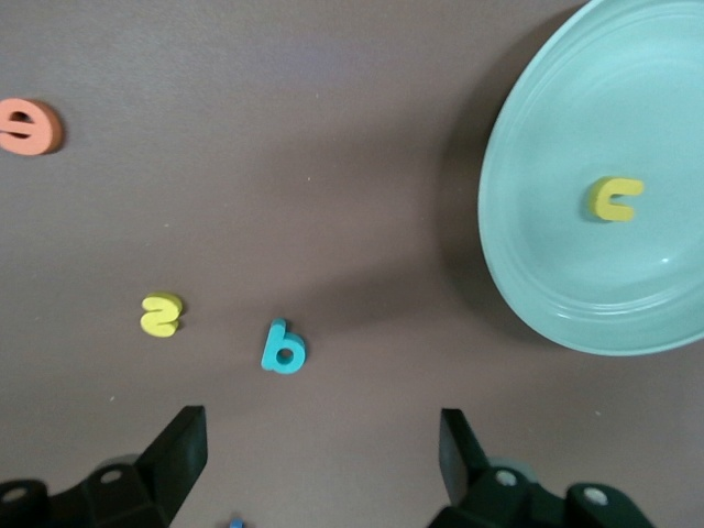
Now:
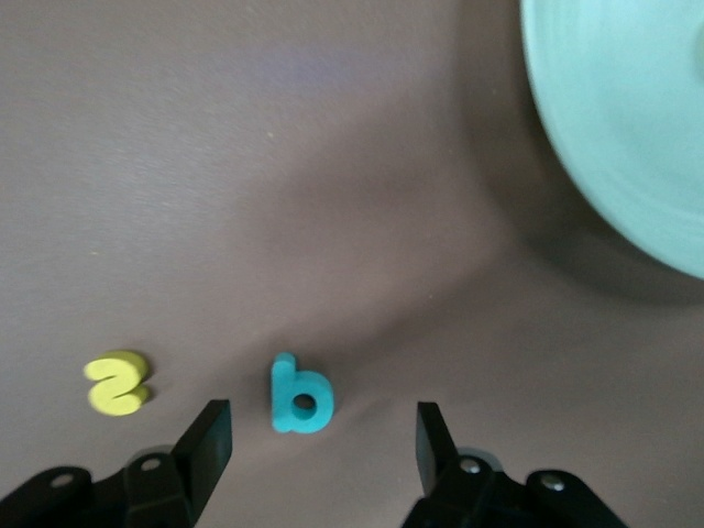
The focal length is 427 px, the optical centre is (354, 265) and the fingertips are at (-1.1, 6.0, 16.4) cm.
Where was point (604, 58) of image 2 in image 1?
[528, 189]
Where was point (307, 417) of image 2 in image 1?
[285, 363]
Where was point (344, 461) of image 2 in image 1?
[302, 396]
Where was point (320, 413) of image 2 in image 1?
[295, 362]
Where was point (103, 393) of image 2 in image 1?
[152, 320]
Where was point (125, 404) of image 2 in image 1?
[165, 330]
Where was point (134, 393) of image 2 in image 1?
[172, 323]
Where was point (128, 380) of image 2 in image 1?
[169, 314]
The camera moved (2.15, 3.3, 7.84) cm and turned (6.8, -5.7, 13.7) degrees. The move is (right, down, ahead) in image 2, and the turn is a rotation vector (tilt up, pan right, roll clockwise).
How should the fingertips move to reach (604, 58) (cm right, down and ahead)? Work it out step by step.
Same point in image 1: (528, 189)
Lens distortion: small
With the camera's turn undone = (528, 189) rotated by (-6.8, 5.7, -13.7) degrees = (557, 193)
Disparity in y = 193 - 58 = 135 px
Pixels from centre = 193 - 265 = -72 px
Depth = (focal length · move down - pixels from centre · move ahead) / disparity = (427 · 3.3 - (-72) · 7.84) / 135 = (1409.1 - (-564.48)) / 135 = 1973.58 / 135 = 14.6 cm
Right of the camera = (x - centre x) · depth / focal length = (604 - 354) · 14.6 / 427 = 8.5 cm
Down from the camera = (y - centre y) · depth / focal length = (58 - 265) · 14.6 / 427 = -7.1 cm
From the fingertips = (right, down, depth) - fingertips = (8.5, -7.1, 14.6) - (-1.1, 6.0, 16.4) = (9.6, -13.1, -1.8) cm
Would the fingertips close on that exact spot? no
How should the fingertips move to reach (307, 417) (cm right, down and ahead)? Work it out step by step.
Same point in image 1: (285, 363)
Lens distortion: small
With the camera's turn undone = (285, 363) rotated by (-6.8, 5.7, -13.7) degrees = (358, 426)
Disparity in x = 358 - 307 = 51 px
Pixels from centre = 358 - 354 = 4 px
Depth = (focal length · move right - pixels from centre · move ahead) / disparity = (427 · 2.15 - 4 · 7.84) / 51 = (918.05 - 31.36) / 51 = 886.69 / 51 = 17.4 cm
Right of the camera = (x - centre x) · depth / focal length = (307 - 354) · 17.4 / 427 = -1.9 cm
Down from the camera = (y - centre y) · depth / focal length = (417 - 265) · 17.4 / 427 = 6.2 cm
From the fingertips = (right, down, depth) - fingertips = (-1.9, 6.2, 17.4) - (-1.1, 6.0, 16.4) = (-0.8, 0.2, 1.0) cm
Would the fingertips close on that exact spot? maybe
